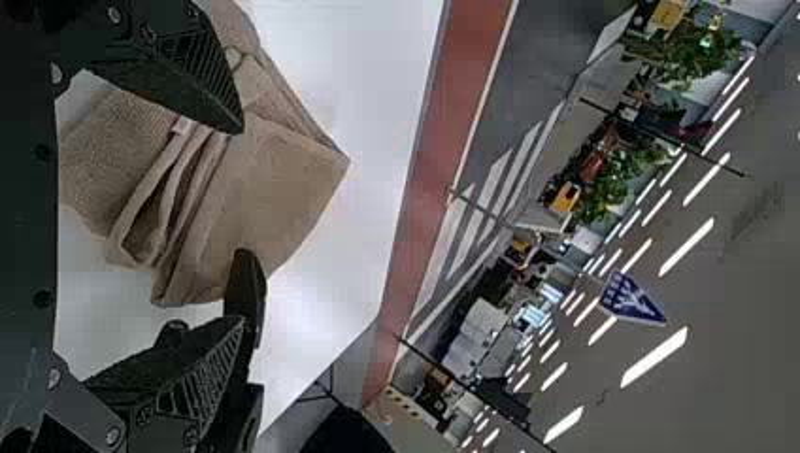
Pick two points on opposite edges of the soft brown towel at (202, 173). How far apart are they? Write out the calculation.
Real span ~ 19.2 cm
Edges: (108, 256), (293, 93)
Span in pixels = sqrt((293 - 108)**2 + (256 - 93)**2) = 247 px
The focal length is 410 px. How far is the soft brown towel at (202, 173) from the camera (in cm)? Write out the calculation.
Distance from the camera = focal length * real span / span in pixels = 410 * 19.2 / 247 = 31.9 cm
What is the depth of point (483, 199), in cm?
522.1
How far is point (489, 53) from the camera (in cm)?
285.4
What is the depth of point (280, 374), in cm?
70.2
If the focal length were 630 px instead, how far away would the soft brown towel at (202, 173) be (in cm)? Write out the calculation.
Distance from the camera = focal length * real span / span in pixels = 630 * 19.2 / 247 = 49.0 cm
